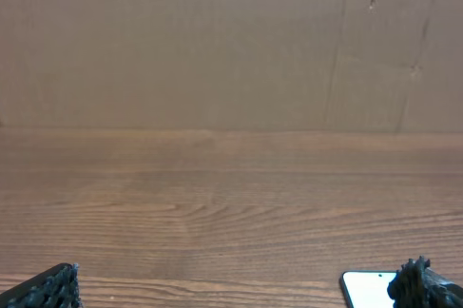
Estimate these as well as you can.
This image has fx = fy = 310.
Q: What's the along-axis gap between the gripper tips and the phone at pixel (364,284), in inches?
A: 5.6
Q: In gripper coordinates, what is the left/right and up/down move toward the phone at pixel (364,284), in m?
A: right: 0.130; down: 0.151
